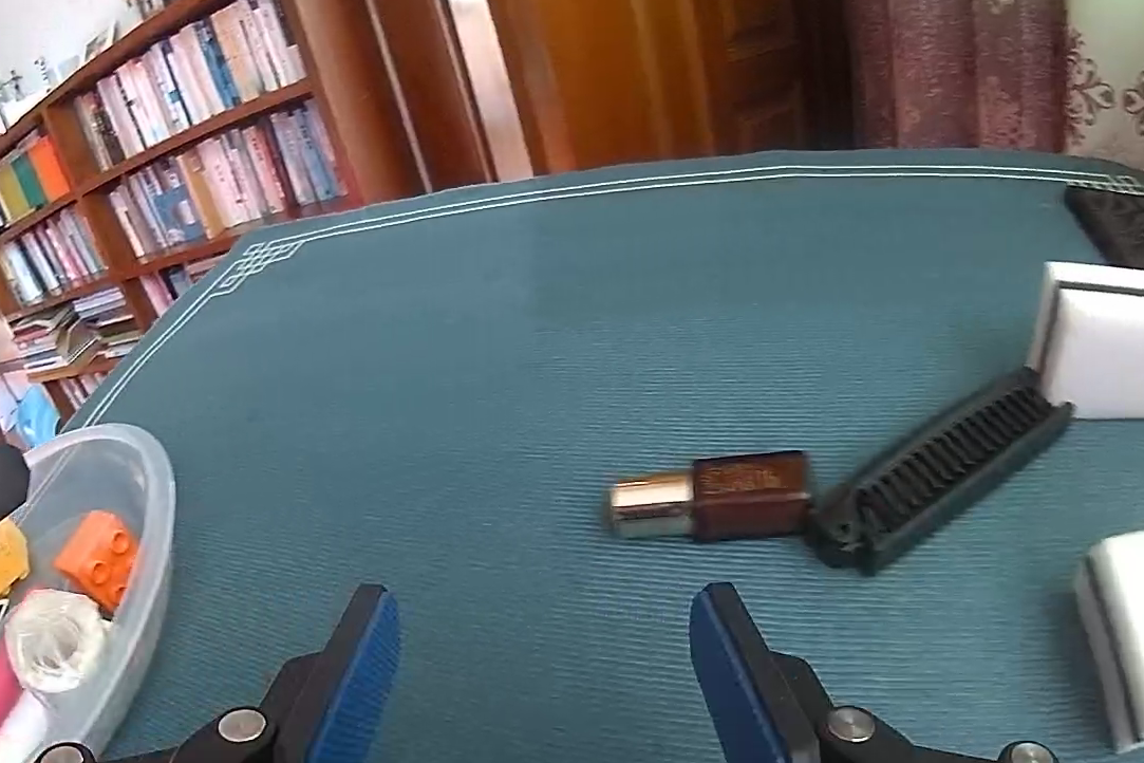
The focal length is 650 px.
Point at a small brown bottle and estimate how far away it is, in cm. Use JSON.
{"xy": [729, 496], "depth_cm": 17.4}
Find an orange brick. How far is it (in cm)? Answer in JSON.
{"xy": [101, 554], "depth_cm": 20.6}
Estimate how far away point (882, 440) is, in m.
0.196
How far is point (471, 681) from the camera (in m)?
0.172
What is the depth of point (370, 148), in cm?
107.8
